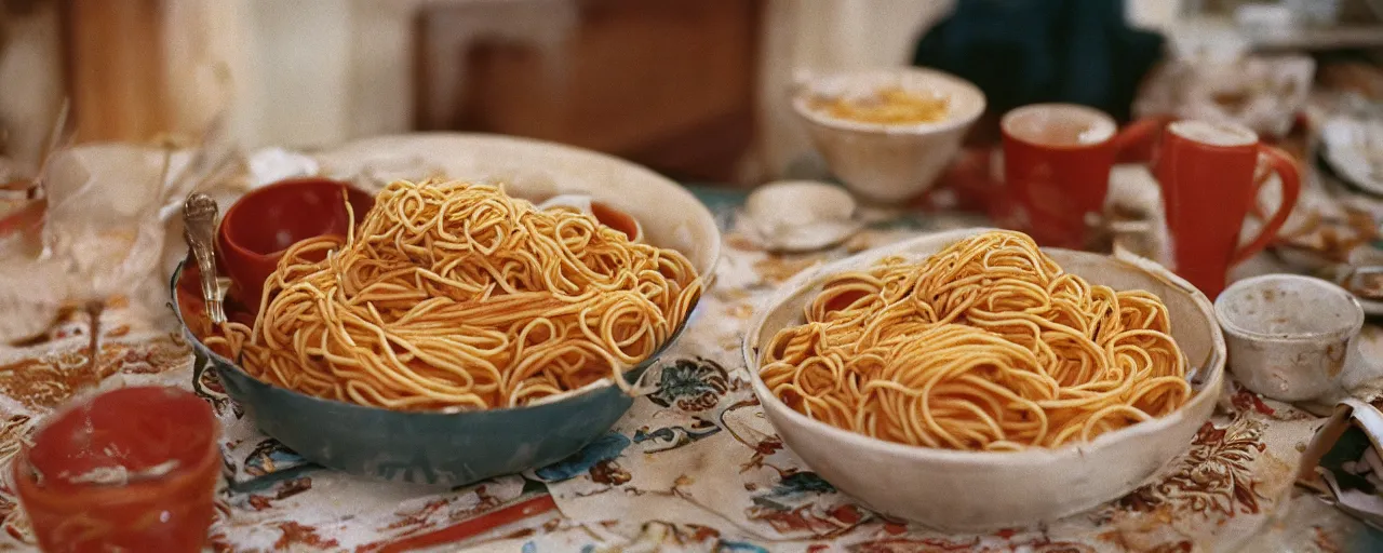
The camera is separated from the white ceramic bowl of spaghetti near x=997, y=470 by 835 mm.
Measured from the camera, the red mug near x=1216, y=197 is 1080 mm away.
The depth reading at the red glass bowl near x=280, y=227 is 1088 mm.
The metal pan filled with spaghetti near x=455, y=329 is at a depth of 928 mm.
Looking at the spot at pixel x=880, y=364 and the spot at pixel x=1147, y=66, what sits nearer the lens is the spot at pixel x=880, y=364.
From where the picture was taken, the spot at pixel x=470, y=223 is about 962 mm away.
